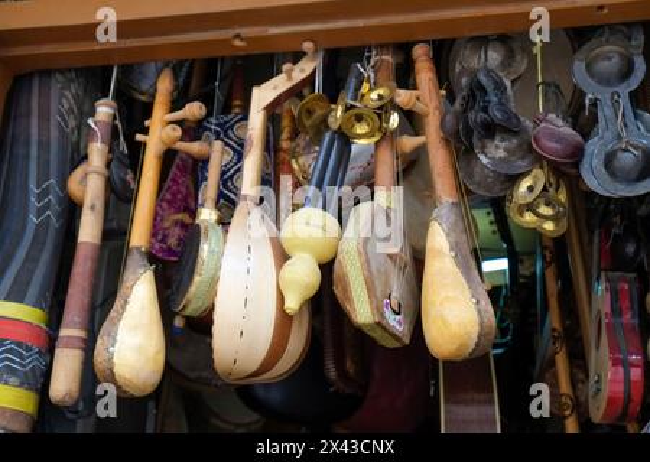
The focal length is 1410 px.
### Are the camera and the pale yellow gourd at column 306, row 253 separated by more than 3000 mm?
No.

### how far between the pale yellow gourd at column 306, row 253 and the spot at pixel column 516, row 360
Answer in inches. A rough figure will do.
About 31 in.

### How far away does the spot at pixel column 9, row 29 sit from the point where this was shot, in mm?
About 2378 mm.

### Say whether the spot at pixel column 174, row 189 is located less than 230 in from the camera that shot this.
Yes.

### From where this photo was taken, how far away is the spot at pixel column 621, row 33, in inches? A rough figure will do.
About 88 in.

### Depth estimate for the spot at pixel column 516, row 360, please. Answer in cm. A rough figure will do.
About 274 cm.

